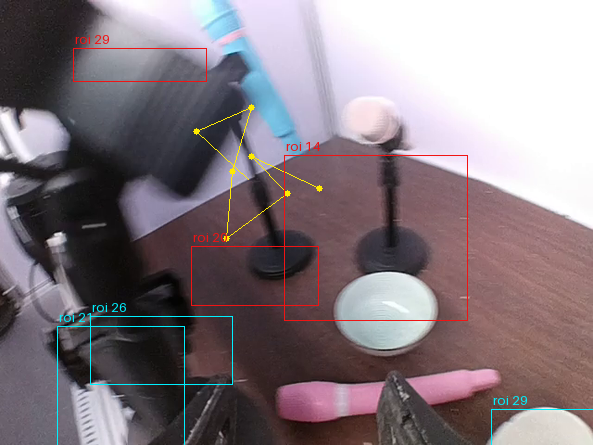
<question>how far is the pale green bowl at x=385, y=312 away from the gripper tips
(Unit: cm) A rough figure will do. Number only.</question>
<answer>30</answer>
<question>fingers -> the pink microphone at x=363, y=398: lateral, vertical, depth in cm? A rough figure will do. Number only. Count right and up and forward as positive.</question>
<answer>6, -18, 12</answer>
